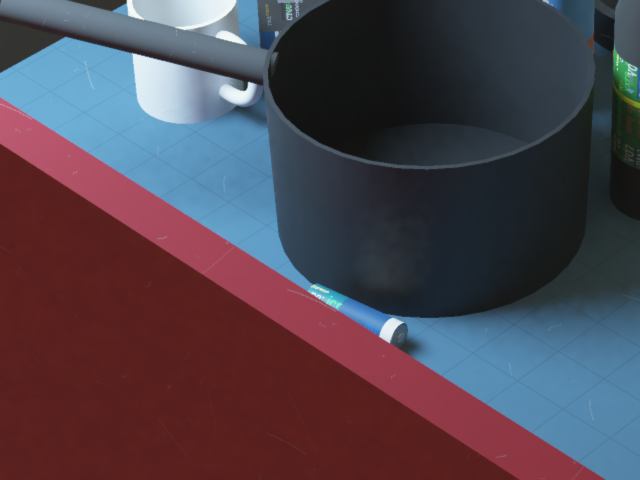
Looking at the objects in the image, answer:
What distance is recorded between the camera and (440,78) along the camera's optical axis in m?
1.753

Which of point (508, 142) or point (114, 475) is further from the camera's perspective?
point (508, 142)

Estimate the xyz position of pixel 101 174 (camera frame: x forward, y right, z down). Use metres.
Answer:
(1.064, -0.086, -0.026)

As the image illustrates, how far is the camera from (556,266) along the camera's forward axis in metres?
1.649

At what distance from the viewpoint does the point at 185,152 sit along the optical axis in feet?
5.803

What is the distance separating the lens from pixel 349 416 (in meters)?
0.984

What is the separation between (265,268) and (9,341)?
7.43 inches

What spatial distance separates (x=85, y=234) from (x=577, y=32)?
0.651 metres

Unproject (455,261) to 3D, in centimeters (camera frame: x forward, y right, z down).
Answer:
(160.1, 8.0, 1.3)

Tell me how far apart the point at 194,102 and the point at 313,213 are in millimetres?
198

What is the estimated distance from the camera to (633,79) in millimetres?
1631

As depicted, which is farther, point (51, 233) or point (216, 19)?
point (216, 19)

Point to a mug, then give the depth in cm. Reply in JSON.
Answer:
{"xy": [186, 85], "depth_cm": 177.4}

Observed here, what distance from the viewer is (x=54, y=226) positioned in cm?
108.2

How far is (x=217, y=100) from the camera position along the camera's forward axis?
1.789 metres

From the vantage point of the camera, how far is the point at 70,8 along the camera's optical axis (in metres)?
1.658

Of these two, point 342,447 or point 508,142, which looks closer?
point 342,447
